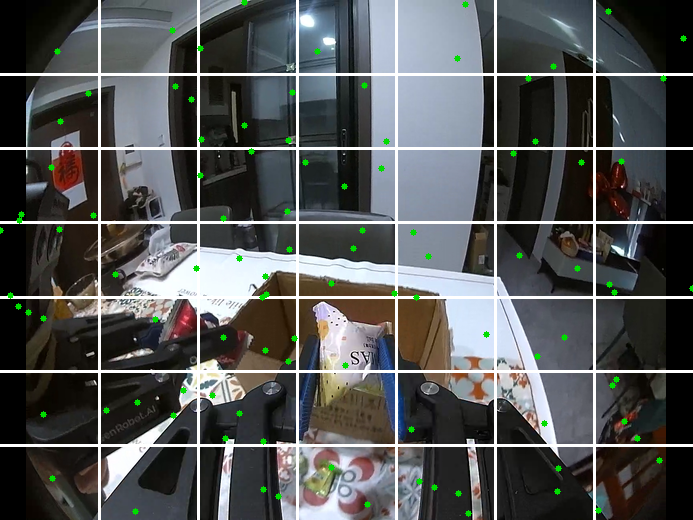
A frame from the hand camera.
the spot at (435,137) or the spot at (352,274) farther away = spot at (435,137)
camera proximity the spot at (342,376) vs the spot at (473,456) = spot at (342,376)
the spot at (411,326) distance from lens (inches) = 12.9
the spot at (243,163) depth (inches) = 116.1
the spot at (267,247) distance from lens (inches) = 71.3
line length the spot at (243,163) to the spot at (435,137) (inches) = 111.0
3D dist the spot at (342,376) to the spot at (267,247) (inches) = 72.5
